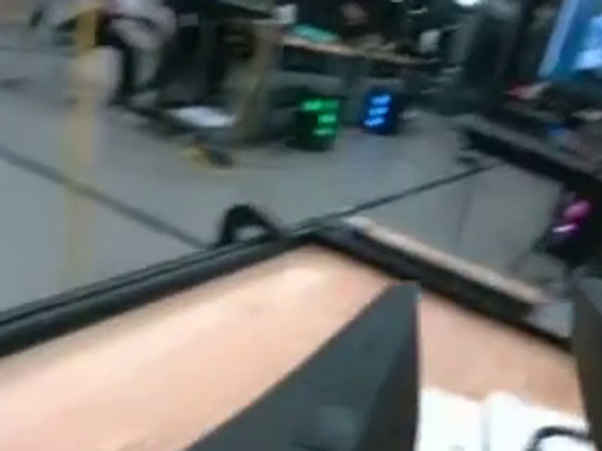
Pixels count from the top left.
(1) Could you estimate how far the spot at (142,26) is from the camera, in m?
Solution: 4.478 meters
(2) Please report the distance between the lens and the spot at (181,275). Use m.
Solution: 0.643 meters
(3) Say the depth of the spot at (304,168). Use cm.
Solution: 444.6 centimeters
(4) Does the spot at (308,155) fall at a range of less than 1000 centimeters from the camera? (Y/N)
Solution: Y
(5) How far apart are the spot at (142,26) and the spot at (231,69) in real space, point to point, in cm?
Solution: 60.3 centimeters
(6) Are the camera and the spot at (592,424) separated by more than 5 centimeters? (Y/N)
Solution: Y
